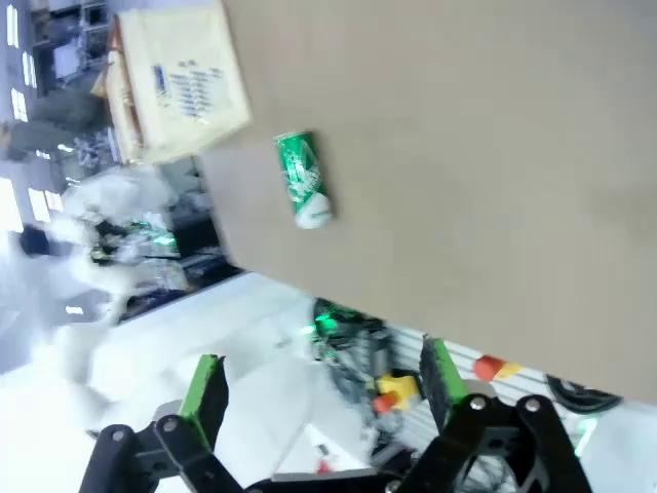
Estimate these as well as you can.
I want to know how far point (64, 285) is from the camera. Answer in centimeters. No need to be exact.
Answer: 352
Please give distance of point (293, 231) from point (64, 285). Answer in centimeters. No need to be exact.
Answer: 418
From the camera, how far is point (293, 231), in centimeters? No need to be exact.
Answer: 65
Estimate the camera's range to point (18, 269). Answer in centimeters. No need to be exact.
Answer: 308
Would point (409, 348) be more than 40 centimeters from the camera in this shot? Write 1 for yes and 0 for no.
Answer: 1
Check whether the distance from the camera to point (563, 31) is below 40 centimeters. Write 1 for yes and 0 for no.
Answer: 1
